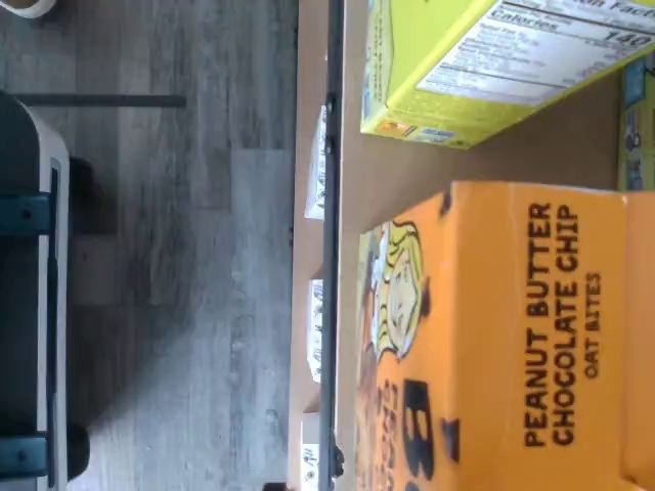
Point column 50, row 246 — depth? Use cm. Just the number.
65.9
Point column 132, row 376 — depth? Use cm. Just the number.
95.2
Point column 546, row 326 — depth? Use cm. Just the number.
12.1
Point column 467, row 44 — depth? Use cm. Just the number.
16.0
Point column 613, row 348 — depth? Use cm. Just the number.
12.2
Point column 232, row 226 — depth? Use cm. Just the number.
97.6
